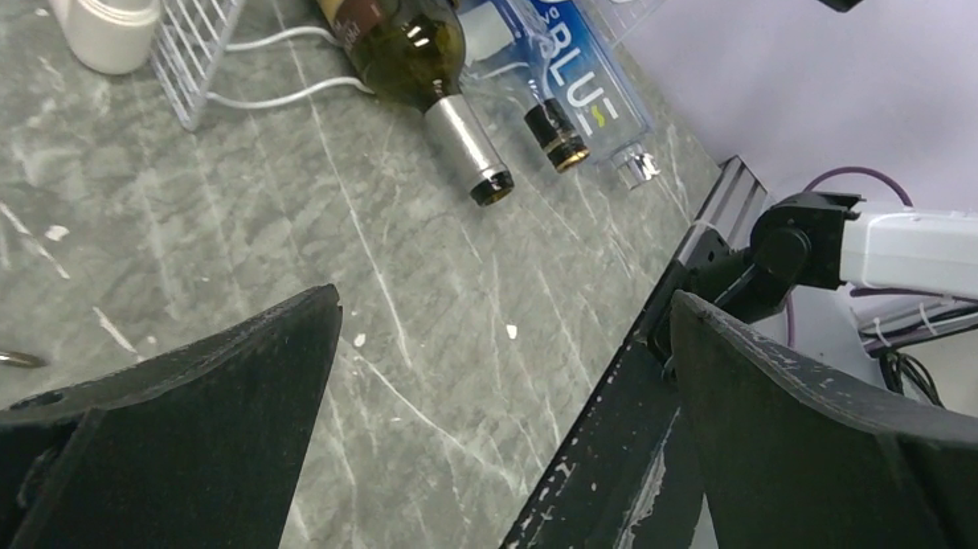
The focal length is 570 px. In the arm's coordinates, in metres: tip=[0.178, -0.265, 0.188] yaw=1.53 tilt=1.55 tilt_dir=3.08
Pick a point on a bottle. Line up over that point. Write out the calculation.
Bottle: pixel (389, 13)
Going straight down, the gripper lands at: (281, 455)
Error right in the picture ≈ -0.024 m (measured in the arm's xy plane; from this camera angle, the point appears right of the landing spot)
Error up in the picture ≈ 0.236 m
Picture right, in the arm's axes = (cos(yaw), sin(yaw)) = (cos(1.53), sin(1.53)) = (0.041, 0.999)
Picture up, in the arm's axes = (-sin(yaw), cos(yaw)) = (-0.999, 0.041)
Move = error right × picture right + error up × picture up = -0.024 × (0.041, 0.999) + 0.236 × (-0.999, 0.041) = (-0.237, -0.014) m
New position = tip + move = (0.178, -0.265) + (-0.237, -0.014) = (-0.059, -0.279) m
Length of the move = √((-0.237)² + (-0.014)²) = 0.237 m
Lined up to begin with (within 0.02 m)? 0.237 ≥ 0.02, so no
